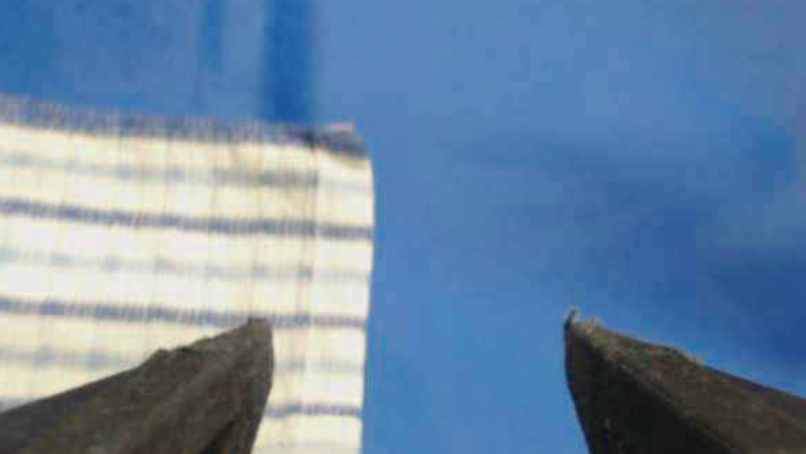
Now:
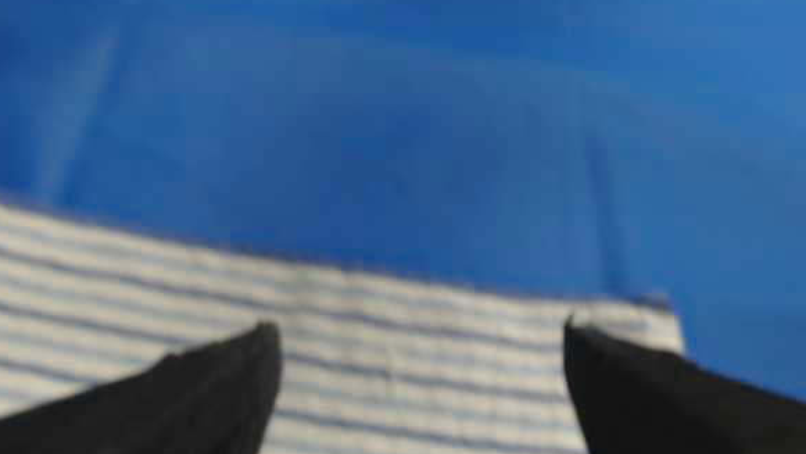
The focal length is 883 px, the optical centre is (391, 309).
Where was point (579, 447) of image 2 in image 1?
hidden
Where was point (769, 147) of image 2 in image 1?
out of view
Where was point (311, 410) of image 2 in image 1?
out of view
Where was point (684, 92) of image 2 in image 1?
out of view
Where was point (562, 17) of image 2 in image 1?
out of view
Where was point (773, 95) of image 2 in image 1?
out of view
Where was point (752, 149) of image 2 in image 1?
out of view
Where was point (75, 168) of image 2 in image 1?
out of view
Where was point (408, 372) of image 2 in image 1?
out of view
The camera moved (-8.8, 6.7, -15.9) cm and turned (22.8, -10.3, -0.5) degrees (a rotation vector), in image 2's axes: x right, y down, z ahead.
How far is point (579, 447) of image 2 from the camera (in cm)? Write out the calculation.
In image 1: hidden, so can't triangulate
Depth by eye ≈ 38.5 cm
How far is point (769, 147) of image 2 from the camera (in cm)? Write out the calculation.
In image 1: out of view, so can't triangulate
Depth by eye ≈ 52.0 cm
